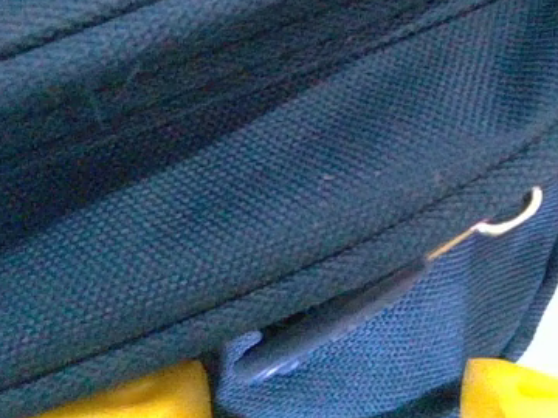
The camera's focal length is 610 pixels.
1. Need depth of the surface at [375, 71] from the camera. Reply in plain English.
The distance between the lens and the surface at [375, 71] is 7 centimeters.
2. How far into the scene is the surface at [250, 381], counting from the camera? Reply in plain English.
In this image, the depth of the surface at [250, 381] is roughly 8 centimeters.
3. Find the depth of the surface at [144, 126]. Reply in plain English.
From the viewpoint of this photo, the surface at [144, 126] is 7 centimeters away.
4. Camera-to-surface at [237, 106] range? Reply in plain English.
The estimated depth of the surface at [237, 106] from the camera is 7 centimeters.
5. What is the direct line distance between the surface at [253, 366] and the surface at [375, 71]? Reply in plain English.
As the crow flies, the surface at [253, 366] to the surface at [375, 71] is 4 centimeters.
